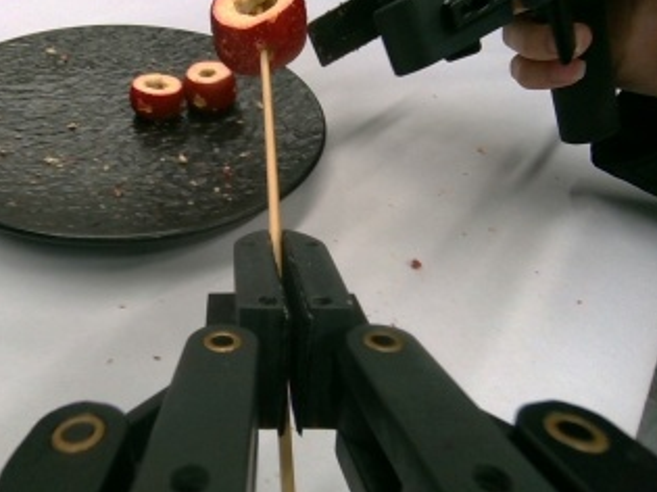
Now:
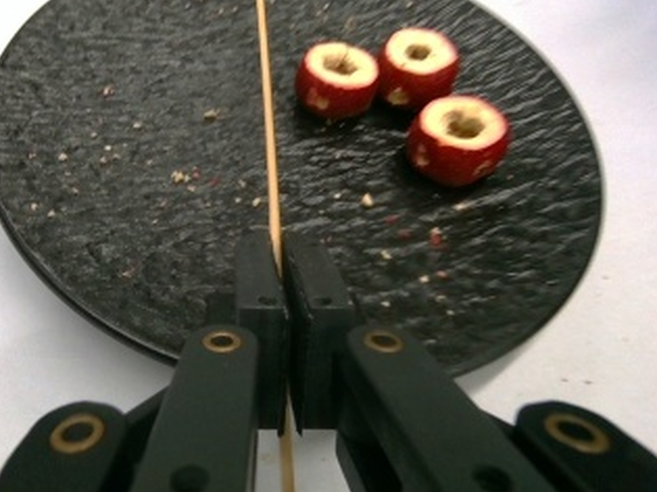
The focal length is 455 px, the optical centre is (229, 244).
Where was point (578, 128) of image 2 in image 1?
[312, 105]
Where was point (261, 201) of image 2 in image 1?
[110, 167]
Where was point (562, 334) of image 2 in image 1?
[320, 221]
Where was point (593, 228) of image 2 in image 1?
[318, 150]
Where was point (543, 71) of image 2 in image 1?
[292, 79]
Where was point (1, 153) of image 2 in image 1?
out of view
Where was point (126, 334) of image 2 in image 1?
[13, 228]
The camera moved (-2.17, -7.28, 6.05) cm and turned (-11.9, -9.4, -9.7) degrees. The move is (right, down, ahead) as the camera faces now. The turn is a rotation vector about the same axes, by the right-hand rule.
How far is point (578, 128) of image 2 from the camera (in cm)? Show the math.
Same point in image 1: (312, 105)
Lens distortion: small
Without the rotation = (312, 105) rotated by (11.9, 9.4, 9.7) degrees = (439, 8)
Disparity in x = 439 − 578 = -139 px
Pixels from centre = 439 − 229 = 210 px
Depth = (focal length × move right − pixels from centre × move ahead) / disparity = (455 × (-2.17) − 210 × 6.05) / (-139) = (-987.35 − 1270.5) / (-139) = -2257.85 / (-139) = 16.2 cm
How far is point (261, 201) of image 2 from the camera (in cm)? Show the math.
Same point in image 1: (110, 167)
Lens distortion: small
Without the rotation = (110, 167) rotated by (11.9, 9.4, 9.7) degrees = (205, 55)
Disparity in y = 55 − 201 = -146 px
Pixels from centre = 55 − 244 = -189 px
Depth = (focal length × move down − pixels from centre × move ahead) / disparity = (455 × (-7.28) − (-189) × 6.05) / (-146) = (-3312.4 − (-1143.45)) / (-146) = -2168.95 / (-146) = 14.9 cm
